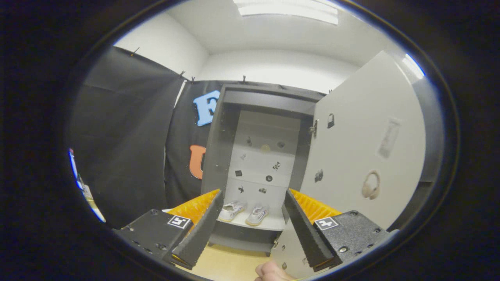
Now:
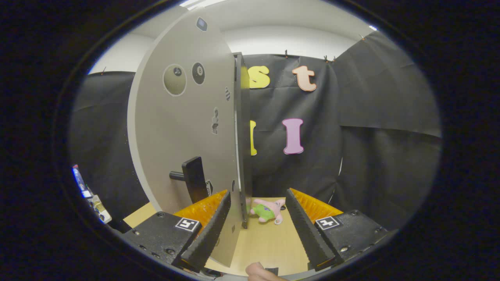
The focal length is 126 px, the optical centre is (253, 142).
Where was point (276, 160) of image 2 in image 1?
hidden
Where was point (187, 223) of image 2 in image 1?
on the gripper
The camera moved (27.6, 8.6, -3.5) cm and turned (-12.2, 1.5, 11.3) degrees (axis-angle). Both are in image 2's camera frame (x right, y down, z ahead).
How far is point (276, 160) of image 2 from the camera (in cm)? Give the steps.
In image 1: hidden, so can't triangulate
Depth: about 102.0 cm
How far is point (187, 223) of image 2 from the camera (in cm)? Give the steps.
In image 1: it moves with the camera, so can't triangulate
Depth: about 6.3 cm
